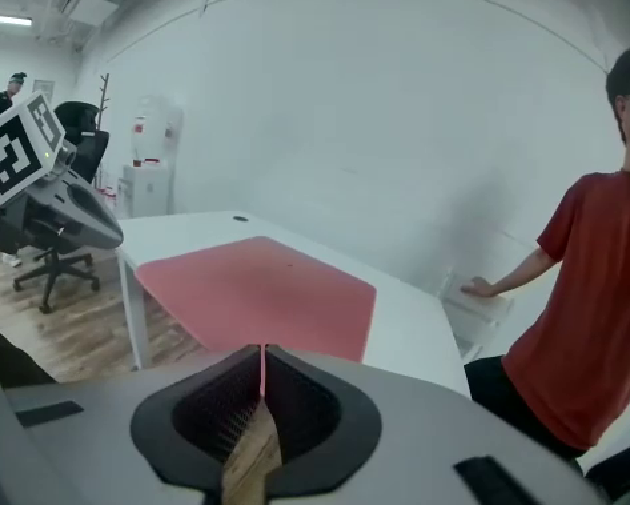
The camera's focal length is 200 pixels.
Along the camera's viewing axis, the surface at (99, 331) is 665 millimetres out.
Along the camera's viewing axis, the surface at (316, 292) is 439 millimetres out.
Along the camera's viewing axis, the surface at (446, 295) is 765 millimetres out.
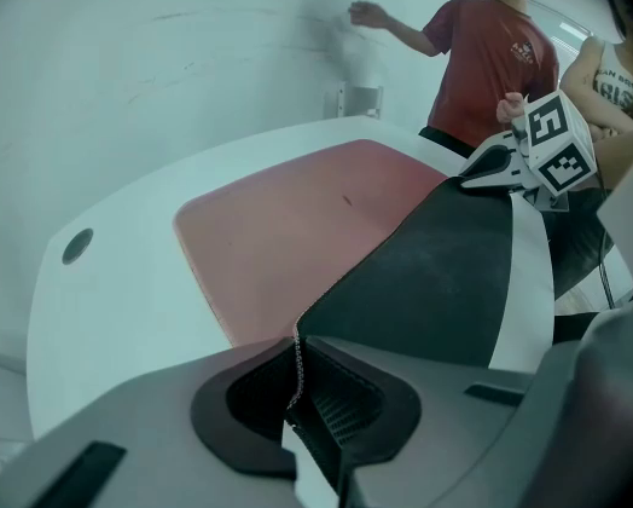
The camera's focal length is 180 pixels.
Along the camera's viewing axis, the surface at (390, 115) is 837 millimetres out.
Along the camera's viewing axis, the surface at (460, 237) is 175 millimetres out.
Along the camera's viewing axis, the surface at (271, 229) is 174 millimetres out.
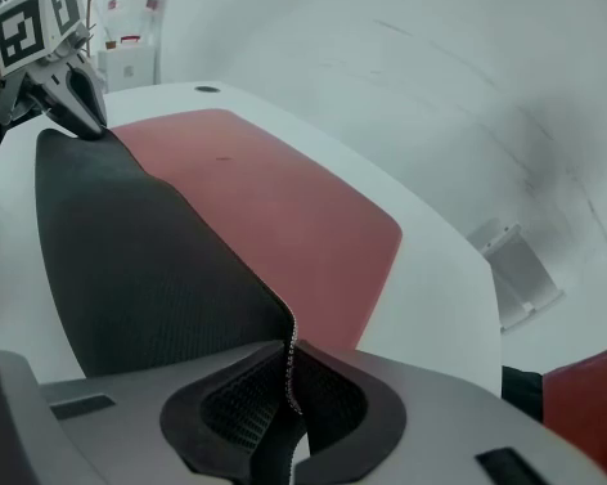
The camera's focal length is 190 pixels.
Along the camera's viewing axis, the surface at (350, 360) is 81 millimetres out.
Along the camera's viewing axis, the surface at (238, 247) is 147 millimetres out.
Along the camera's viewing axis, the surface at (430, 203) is 497 millimetres out.
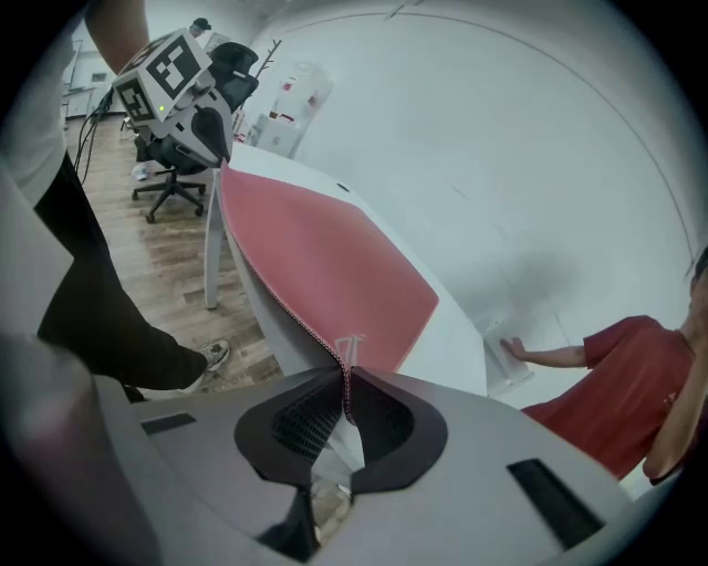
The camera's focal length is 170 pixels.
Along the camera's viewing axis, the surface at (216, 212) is 417 millimetres out.
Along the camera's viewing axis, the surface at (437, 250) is 685 millimetres out.
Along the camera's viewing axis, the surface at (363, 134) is 743 millimetres out.
